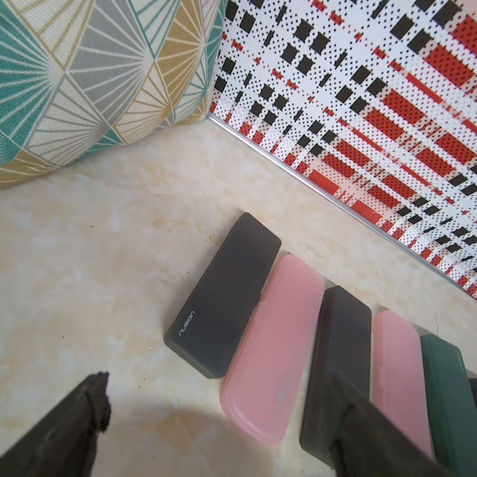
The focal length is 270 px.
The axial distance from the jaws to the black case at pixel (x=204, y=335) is 136 mm.
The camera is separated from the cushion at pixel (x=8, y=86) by 194 mm.
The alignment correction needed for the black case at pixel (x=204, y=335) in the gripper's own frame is 7 mm left and 117 mm down.
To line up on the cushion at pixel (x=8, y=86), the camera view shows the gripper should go up.
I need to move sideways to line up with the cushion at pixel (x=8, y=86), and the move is 148 mm left.
